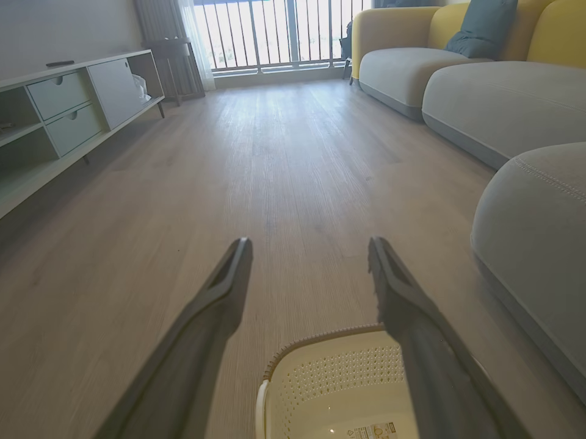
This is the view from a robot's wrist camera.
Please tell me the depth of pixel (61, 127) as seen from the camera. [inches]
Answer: Somewhere near 50.5 inches.
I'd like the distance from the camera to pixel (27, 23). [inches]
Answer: The depth is 59.5 inches.
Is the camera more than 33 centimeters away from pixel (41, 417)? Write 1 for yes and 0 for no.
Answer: 1
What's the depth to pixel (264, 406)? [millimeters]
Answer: Close to 400 millimeters.
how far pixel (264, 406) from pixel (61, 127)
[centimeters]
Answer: Roughly 142.2 centimeters.
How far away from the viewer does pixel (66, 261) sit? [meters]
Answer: I'd say 1.001 meters.
